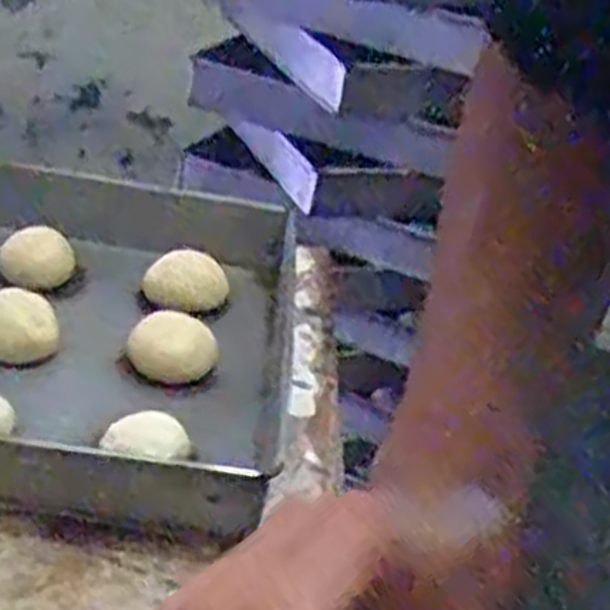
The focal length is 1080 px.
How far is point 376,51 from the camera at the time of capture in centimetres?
114.0

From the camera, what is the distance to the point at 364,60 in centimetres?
114.4

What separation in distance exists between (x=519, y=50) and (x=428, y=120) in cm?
11.4

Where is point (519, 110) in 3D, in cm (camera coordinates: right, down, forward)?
(22.6, -20.5, 119.1)

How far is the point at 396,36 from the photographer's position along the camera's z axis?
112.9 cm

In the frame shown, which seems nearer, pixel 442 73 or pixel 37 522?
pixel 37 522

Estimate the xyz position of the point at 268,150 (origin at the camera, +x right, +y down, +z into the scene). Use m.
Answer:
(-0.042, -0.170, 1.215)

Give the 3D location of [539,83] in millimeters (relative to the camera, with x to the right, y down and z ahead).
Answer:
(245, -232, 1187)

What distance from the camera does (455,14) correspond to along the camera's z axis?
1128mm

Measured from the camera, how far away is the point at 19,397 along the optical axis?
0.762 metres

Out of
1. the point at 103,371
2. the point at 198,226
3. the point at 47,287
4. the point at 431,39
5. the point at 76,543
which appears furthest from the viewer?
the point at 431,39

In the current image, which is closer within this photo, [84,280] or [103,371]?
[103,371]

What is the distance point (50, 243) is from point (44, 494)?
0.310 m

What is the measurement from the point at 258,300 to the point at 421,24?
379 millimetres

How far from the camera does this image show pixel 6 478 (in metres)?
0.654

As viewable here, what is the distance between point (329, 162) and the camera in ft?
3.908

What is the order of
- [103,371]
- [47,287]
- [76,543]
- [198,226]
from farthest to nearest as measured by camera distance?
[198,226], [47,287], [103,371], [76,543]

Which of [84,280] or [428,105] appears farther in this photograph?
[428,105]

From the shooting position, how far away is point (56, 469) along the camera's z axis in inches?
26.05

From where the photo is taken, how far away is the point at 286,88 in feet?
3.927

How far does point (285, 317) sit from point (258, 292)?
3.2cm

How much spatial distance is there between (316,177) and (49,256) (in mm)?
383

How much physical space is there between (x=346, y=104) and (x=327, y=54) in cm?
5.7
